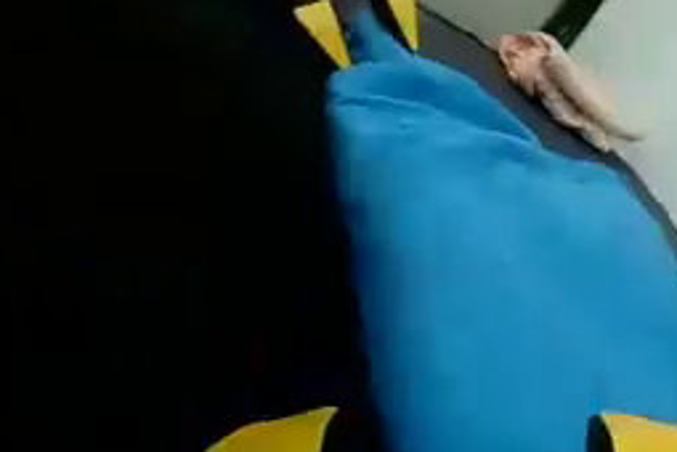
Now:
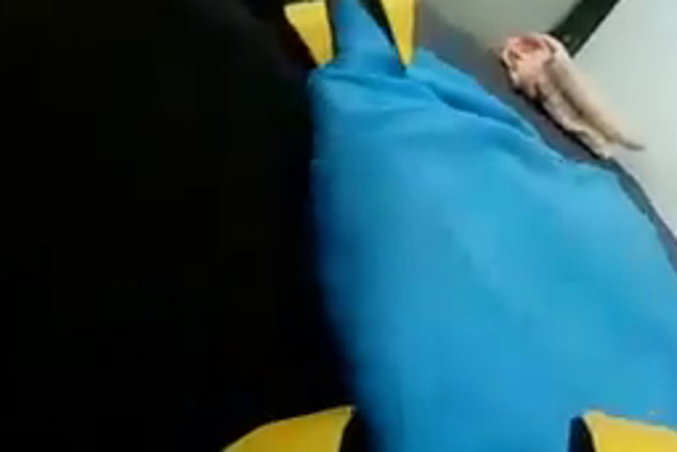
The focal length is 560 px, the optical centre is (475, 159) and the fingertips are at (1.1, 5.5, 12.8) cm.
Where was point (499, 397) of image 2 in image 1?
[513, 396]
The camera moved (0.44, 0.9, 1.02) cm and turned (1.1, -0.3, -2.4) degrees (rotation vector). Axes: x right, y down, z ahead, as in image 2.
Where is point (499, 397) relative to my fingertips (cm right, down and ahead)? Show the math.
Match in image 1: (513, 396)
Lens distortion: too large to triangulate
Depth by eye ≈ 11.9 cm
Right of the camera ≈ 0.5 cm
Down from the camera ≈ 5.4 cm
Offset = (right, down, depth) - fingertips = (0.5, 5.4, 11.9) - (1.1, 5.5, 12.8) = (-0.6, -0.1, -0.9) cm
Would closing now pinch that exact spot? yes
